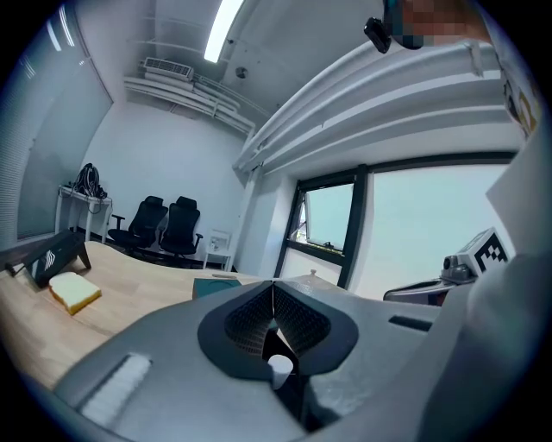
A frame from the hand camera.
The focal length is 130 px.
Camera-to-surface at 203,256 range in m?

Depth: 2.27 m.

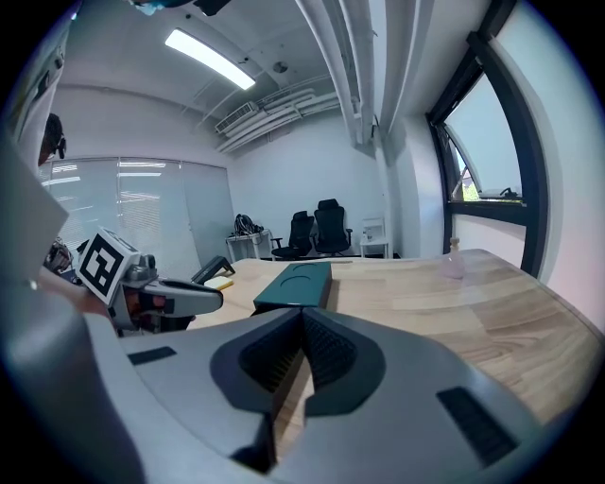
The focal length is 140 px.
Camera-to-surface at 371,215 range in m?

Depth: 2.32 m.

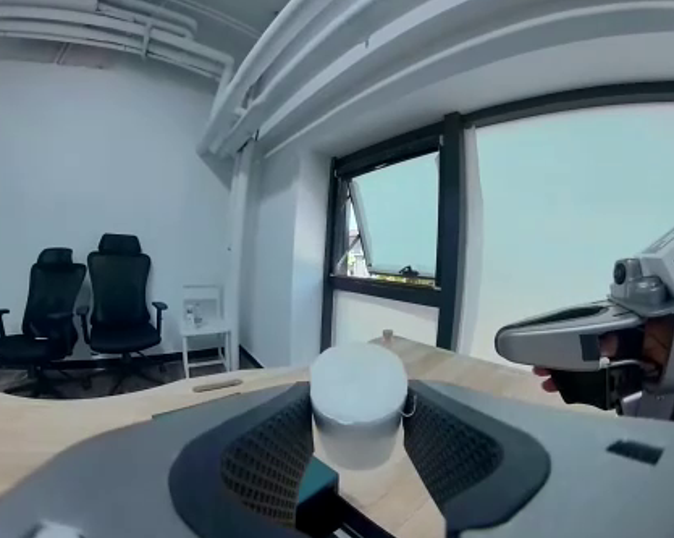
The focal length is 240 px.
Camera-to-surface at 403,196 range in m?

Depth: 1.50 m.

